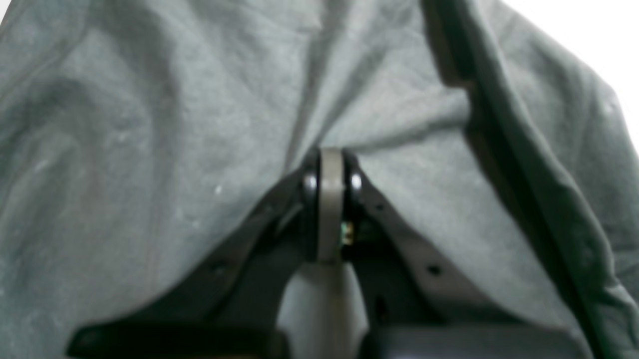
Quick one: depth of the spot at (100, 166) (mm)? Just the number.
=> 126
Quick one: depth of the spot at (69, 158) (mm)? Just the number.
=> 123
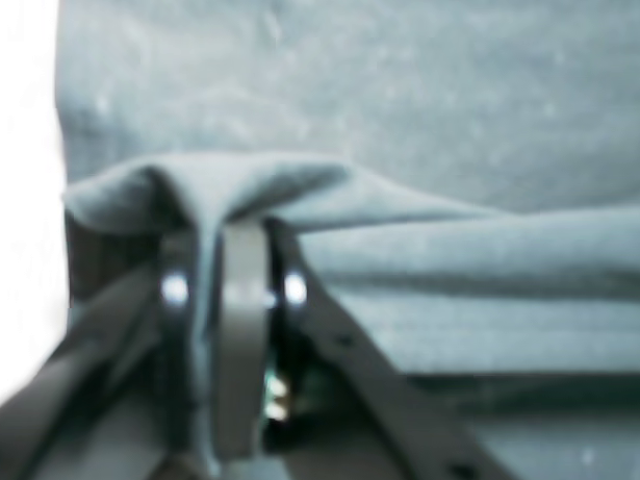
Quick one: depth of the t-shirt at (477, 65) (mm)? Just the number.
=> 194
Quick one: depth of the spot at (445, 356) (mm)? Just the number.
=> 156
